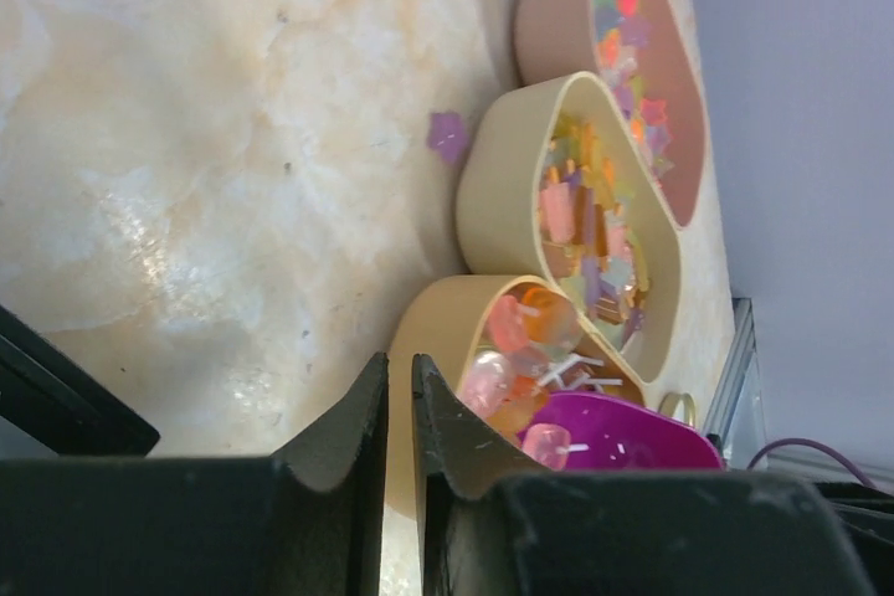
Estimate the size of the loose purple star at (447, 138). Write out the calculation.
Real span ≈ 2.2 cm
Endpoints: (444, 163), (452, 111)
Span in pixels = sqrt((452 - 444)^2 + (163 - 111)^2) = 53 px
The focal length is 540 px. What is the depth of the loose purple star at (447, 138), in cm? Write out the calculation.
Depth = focal length * real span / span in pixels = 540 * 2.2 / 53 = 22.4 cm
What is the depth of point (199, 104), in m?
0.151
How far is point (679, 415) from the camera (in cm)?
47.3
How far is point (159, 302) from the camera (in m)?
0.146
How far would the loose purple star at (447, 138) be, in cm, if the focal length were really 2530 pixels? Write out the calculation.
Depth = focal length * real span / span in pixels = 2530 * 2.2 / 53 = 105.0 cm
